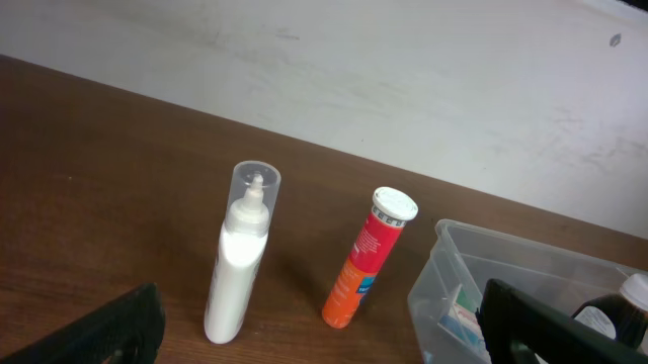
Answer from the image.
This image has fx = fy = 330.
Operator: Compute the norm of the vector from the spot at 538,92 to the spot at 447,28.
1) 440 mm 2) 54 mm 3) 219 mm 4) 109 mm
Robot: 3
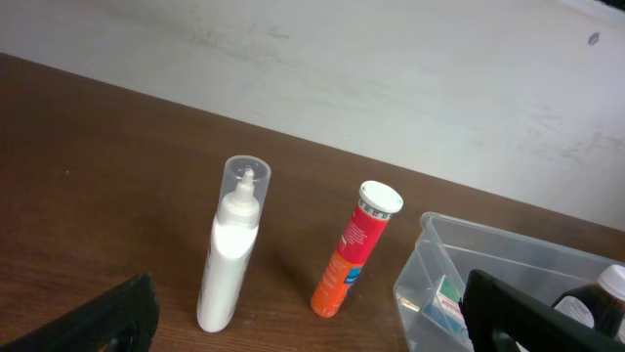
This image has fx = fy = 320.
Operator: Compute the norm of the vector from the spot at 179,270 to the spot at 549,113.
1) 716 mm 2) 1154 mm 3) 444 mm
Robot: 1
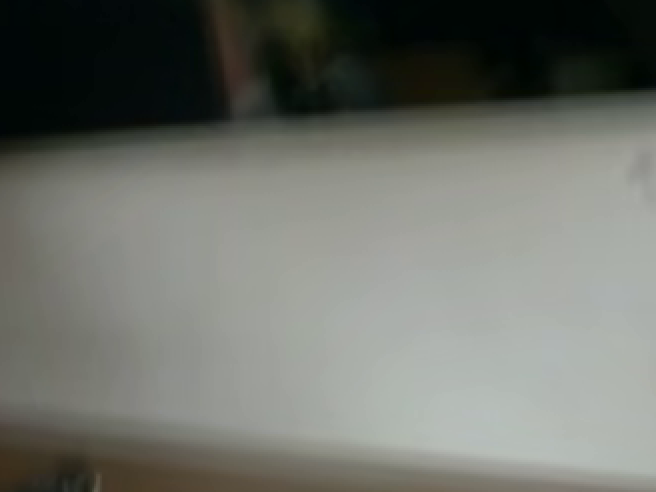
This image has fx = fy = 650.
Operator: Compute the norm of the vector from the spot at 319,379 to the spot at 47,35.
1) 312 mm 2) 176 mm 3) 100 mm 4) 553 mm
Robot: 4
